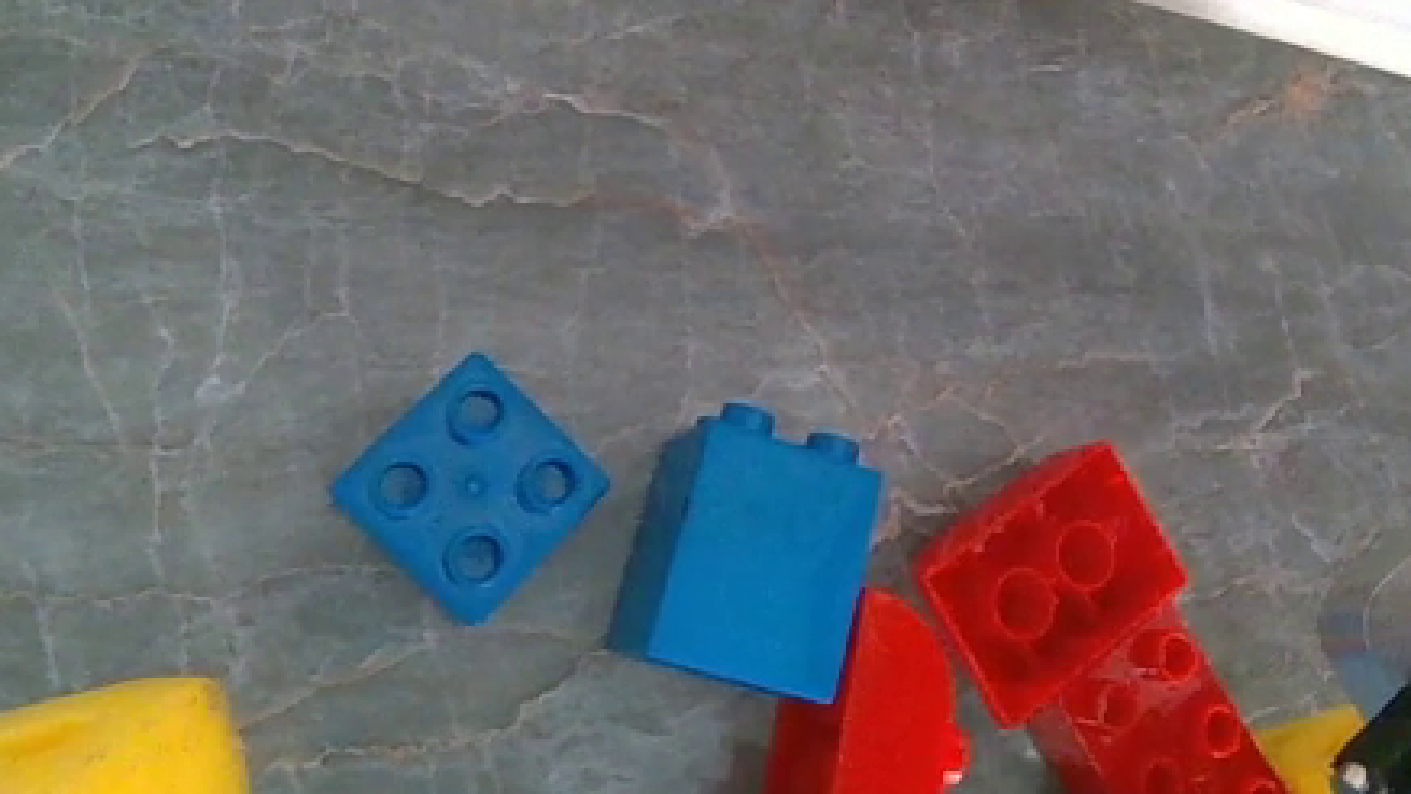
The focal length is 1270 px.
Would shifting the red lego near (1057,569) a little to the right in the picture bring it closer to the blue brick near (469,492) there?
no

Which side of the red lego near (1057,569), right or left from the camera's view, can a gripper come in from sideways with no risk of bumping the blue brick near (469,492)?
right

